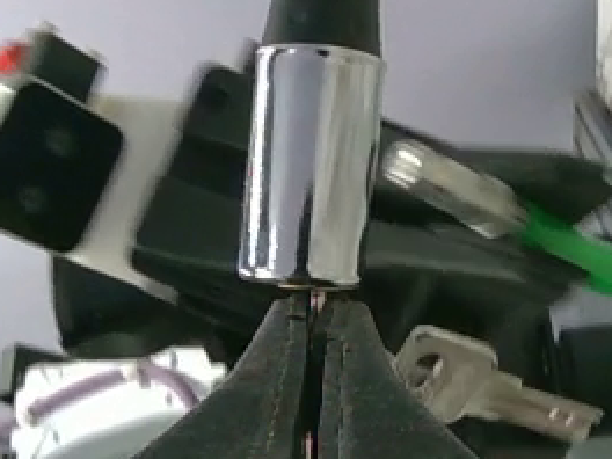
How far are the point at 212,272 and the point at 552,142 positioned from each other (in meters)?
0.557

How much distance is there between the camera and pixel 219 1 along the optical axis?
69.1 centimetres

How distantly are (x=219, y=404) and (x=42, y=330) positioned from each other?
791mm

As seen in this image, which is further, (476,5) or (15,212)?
(476,5)

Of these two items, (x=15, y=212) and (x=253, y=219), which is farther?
(x=15, y=212)

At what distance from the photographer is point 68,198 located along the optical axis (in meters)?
0.257

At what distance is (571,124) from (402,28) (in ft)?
0.530

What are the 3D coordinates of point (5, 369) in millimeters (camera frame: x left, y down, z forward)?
(184, 86, 575)

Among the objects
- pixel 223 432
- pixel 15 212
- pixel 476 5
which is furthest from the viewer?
pixel 476 5

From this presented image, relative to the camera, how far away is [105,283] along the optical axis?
0.320 m

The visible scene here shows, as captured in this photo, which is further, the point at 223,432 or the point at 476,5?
the point at 476,5

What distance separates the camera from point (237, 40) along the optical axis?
70.5 cm

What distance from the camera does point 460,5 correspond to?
68.2cm

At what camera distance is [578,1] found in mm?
675

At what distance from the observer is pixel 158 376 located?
453 mm

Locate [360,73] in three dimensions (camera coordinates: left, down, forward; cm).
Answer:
(-0.9, -2.4, 14.0)

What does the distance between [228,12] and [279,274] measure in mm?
581

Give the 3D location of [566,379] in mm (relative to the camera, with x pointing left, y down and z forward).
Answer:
(-139, 80, 479)

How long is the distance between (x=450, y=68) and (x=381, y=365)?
0.624 m

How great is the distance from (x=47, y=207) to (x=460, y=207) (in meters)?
0.127

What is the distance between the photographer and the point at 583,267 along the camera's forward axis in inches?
7.14

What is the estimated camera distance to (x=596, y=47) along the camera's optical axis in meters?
0.634

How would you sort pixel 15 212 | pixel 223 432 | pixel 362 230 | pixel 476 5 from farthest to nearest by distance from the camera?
1. pixel 476 5
2. pixel 15 212
3. pixel 362 230
4. pixel 223 432
